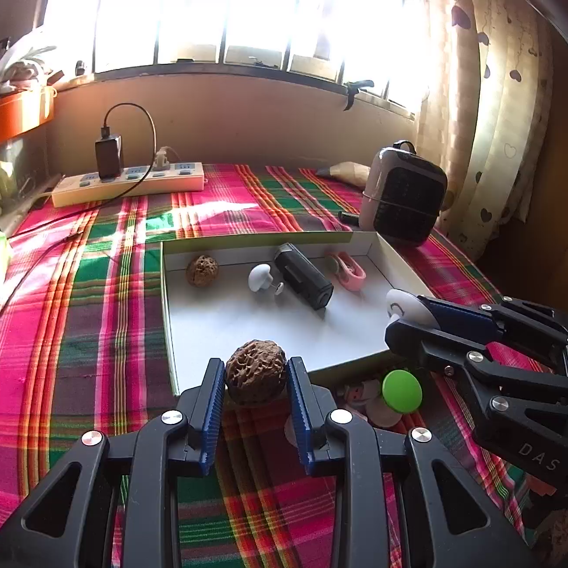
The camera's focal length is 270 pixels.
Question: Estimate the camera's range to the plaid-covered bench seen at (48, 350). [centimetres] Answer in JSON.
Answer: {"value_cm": 16.9}

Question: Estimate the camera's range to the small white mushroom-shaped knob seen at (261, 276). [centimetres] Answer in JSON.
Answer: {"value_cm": 22.6}

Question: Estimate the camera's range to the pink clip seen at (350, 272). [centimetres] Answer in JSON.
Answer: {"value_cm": 25.3}

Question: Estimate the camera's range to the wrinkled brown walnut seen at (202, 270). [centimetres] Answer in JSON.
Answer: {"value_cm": 22.2}

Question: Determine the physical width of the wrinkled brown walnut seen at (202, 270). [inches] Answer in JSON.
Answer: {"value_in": 1.0}

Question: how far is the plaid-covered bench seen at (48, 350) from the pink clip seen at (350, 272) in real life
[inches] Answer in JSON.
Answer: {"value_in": 11.1}

